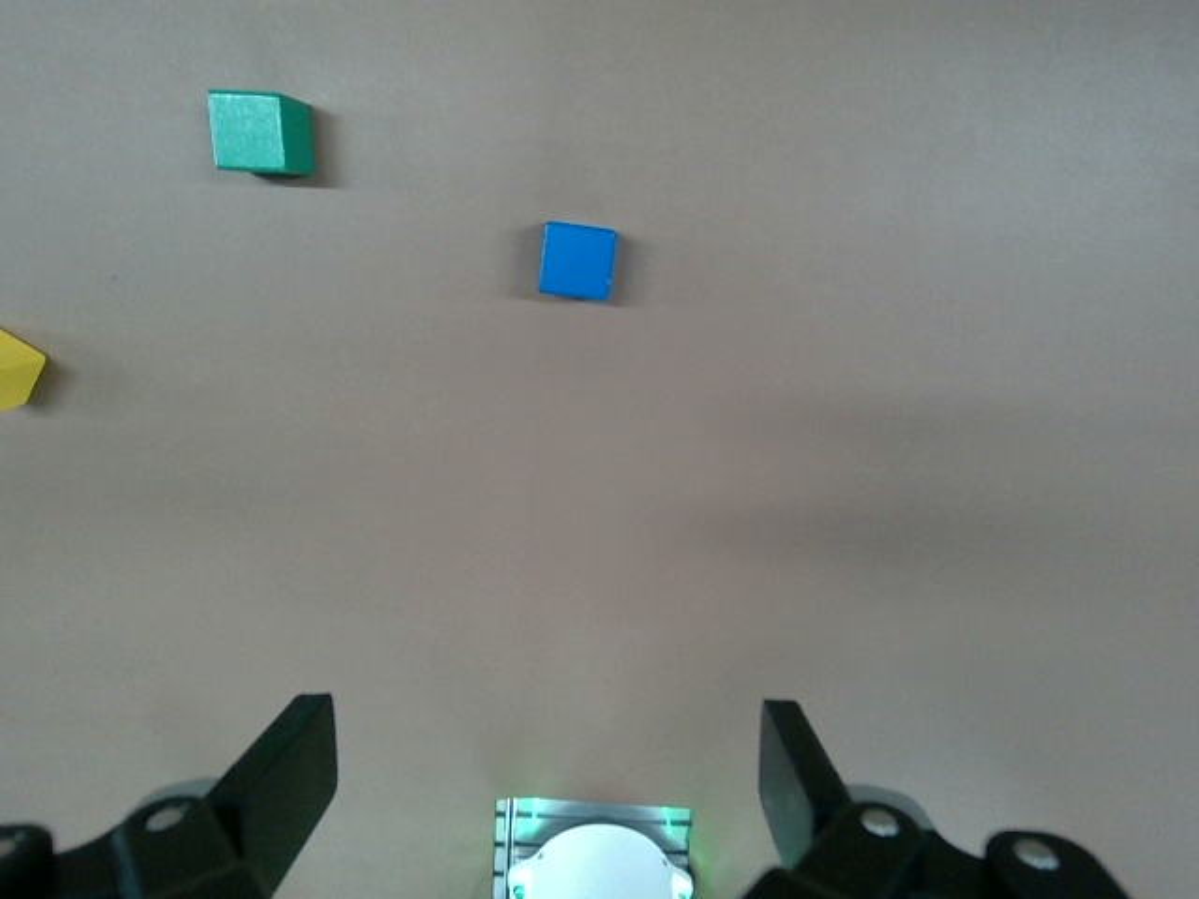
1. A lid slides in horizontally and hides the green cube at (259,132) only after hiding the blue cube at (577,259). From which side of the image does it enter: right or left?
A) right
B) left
A
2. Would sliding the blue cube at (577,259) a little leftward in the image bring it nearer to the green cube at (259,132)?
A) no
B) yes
B
